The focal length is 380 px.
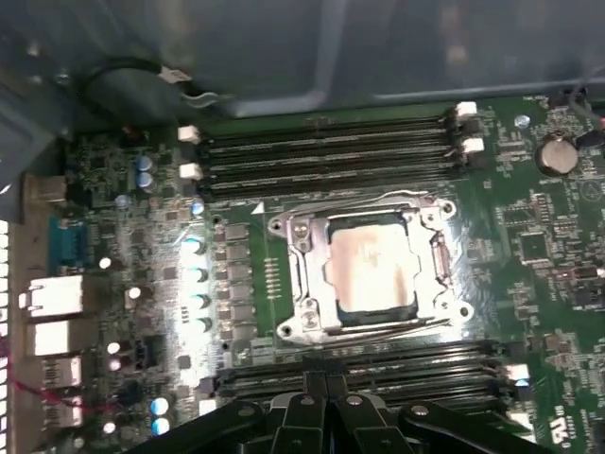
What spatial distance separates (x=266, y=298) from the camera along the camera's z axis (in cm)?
20.0

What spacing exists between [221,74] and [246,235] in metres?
0.08

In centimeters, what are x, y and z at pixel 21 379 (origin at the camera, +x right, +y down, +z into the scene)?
(-12.3, 6.5, 16.1)

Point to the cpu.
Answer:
(371, 262)

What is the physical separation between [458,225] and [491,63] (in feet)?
0.28

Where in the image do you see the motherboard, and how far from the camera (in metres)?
[122, 189], 0.207 metres

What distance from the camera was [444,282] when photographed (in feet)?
0.65

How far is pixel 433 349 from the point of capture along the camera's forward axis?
7.66 inches

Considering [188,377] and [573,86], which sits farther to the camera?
[573,86]

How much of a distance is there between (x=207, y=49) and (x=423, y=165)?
128 mm

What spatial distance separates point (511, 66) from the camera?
0.19 meters

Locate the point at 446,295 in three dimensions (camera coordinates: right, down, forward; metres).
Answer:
(0.076, 0.034, 0.196)

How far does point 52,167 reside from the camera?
0.642 feet

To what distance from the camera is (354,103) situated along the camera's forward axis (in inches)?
8.41

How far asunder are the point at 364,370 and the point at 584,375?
11.9 cm

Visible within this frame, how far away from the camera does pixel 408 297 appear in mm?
194

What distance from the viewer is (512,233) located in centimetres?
20.8

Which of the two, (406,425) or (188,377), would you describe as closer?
(406,425)
